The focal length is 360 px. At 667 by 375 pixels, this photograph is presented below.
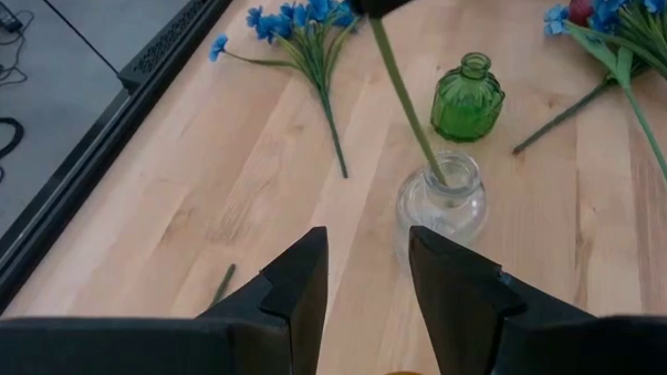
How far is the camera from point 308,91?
44.0cm

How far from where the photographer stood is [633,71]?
1.257ft

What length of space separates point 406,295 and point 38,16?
3100 millimetres

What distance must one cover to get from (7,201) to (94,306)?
1.730 metres

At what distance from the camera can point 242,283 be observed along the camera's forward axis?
1.075 feet

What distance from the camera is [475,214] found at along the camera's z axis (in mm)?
231

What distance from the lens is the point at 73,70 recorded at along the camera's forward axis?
2.003m

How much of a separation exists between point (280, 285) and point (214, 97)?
431 mm

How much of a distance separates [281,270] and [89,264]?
36.8 cm

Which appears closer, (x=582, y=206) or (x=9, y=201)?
(x=582, y=206)

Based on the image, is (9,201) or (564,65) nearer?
(564,65)

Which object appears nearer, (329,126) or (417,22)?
(329,126)

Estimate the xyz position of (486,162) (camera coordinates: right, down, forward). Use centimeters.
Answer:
(15.4, -2.6, 36.0)

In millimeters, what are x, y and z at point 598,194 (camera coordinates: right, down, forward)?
(246, 6, 328)

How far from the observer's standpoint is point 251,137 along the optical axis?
0.414m

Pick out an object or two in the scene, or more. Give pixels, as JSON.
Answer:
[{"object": "long green stem", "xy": [404, 94]}]

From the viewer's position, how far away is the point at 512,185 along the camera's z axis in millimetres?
344

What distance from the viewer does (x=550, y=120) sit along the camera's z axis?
376 millimetres
